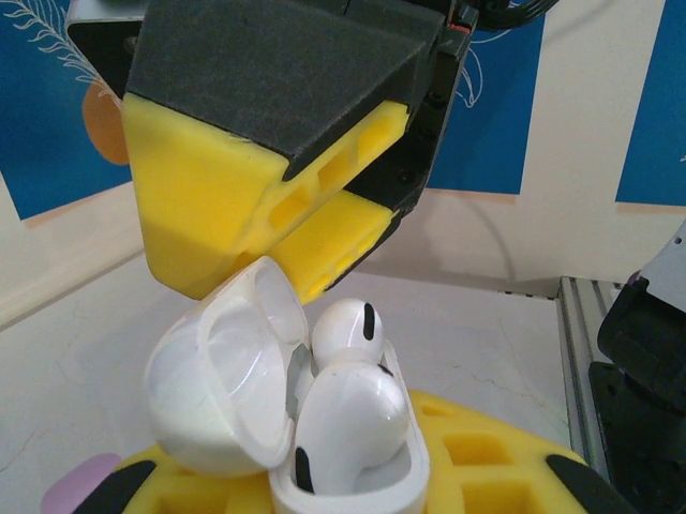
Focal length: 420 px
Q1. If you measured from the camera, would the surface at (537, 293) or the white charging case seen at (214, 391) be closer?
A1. The white charging case seen at (214, 391).

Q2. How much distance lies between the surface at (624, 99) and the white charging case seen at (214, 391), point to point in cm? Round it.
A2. Approx. 64 cm.

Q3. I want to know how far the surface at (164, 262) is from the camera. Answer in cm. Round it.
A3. Approx. 9 cm.

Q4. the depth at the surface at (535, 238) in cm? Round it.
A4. Approx. 64 cm.

